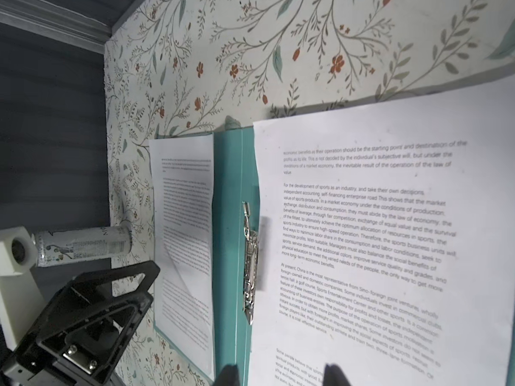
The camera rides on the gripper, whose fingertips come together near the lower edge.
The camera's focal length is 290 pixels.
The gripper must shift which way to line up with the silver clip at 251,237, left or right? left
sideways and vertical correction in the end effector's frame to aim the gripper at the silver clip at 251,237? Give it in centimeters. 2.8 cm left and 6.4 cm down
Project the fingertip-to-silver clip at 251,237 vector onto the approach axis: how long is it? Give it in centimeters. 19.7 cm
